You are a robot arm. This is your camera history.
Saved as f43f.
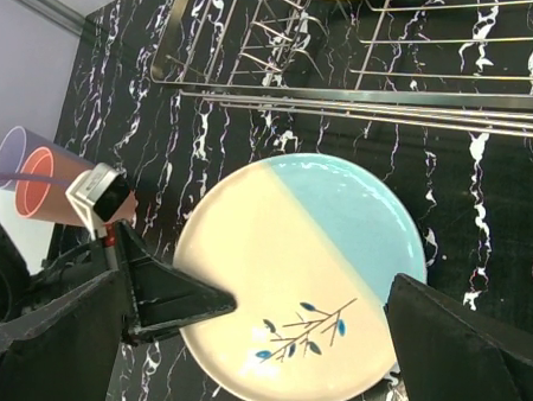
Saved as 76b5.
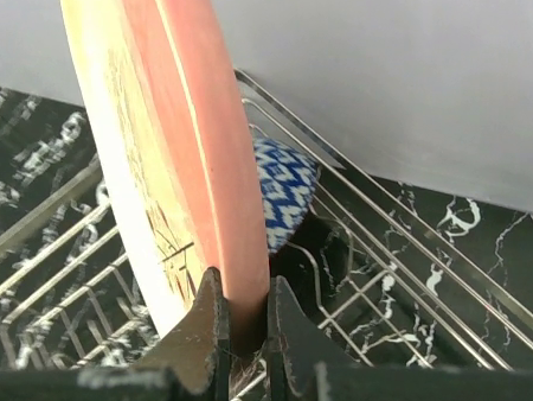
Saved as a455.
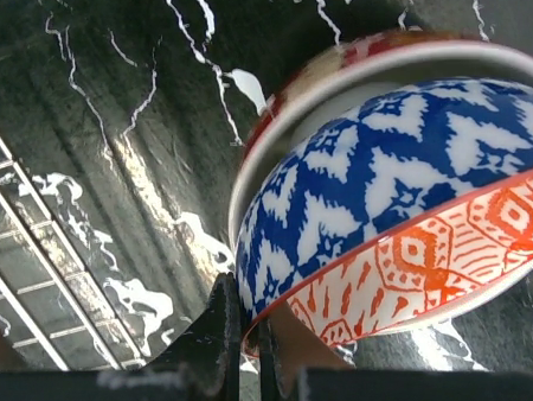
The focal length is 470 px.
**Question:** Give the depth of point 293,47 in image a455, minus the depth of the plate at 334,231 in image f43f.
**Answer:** -0.185 m.

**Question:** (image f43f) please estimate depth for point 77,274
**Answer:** Around 0.374 m.

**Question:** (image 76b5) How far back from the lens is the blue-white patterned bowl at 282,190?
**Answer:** Around 0.317 m.

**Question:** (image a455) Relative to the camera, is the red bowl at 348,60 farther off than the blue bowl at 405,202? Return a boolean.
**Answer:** True

